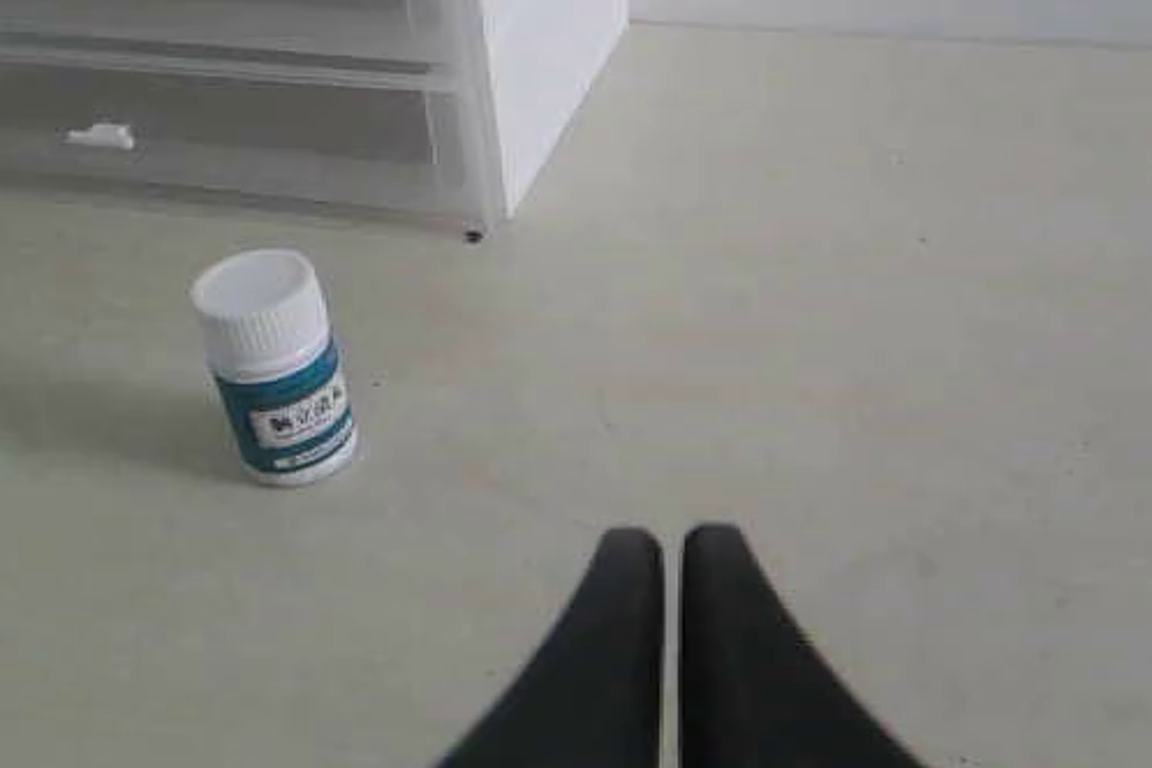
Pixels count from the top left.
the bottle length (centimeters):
8
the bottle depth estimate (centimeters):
35
